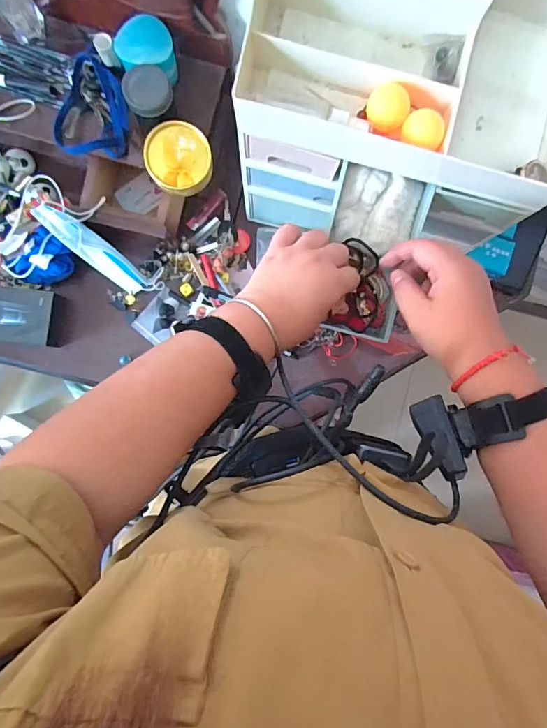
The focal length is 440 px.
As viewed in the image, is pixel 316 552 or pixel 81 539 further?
pixel 81 539

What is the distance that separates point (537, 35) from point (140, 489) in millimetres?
568

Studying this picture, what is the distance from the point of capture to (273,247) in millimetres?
422

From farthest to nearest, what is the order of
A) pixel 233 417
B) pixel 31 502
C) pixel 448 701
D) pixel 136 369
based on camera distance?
pixel 233 417
pixel 136 369
pixel 31 502
pixel 448 701

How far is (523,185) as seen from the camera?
414 mm

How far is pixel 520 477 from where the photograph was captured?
0.322m

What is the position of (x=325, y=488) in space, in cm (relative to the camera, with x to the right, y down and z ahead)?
(3.9, 9.4, 32.6)

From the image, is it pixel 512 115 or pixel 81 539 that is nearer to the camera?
pixel 81 539

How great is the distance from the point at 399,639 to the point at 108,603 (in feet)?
0.373

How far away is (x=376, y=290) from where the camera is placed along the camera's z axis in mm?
499

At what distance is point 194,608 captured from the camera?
0.157m

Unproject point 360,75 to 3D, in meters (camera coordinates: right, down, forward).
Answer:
(0.081, -0.268, 0.407)

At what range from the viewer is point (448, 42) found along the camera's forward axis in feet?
1.339

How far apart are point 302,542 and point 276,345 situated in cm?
21.8

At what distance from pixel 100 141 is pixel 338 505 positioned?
1.816ft

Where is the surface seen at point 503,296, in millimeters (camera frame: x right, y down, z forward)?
(381, -112, 716)

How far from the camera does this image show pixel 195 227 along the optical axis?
68.4cm

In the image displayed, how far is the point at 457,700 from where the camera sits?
145 millimetres

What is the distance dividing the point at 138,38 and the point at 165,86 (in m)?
0.067

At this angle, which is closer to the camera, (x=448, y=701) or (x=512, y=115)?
(x=448, y=701)

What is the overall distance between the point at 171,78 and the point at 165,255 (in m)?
0.232

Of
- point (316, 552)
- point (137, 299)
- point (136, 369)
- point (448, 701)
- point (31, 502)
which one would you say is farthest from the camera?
point (137, 299)

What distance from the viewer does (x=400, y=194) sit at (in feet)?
1.480
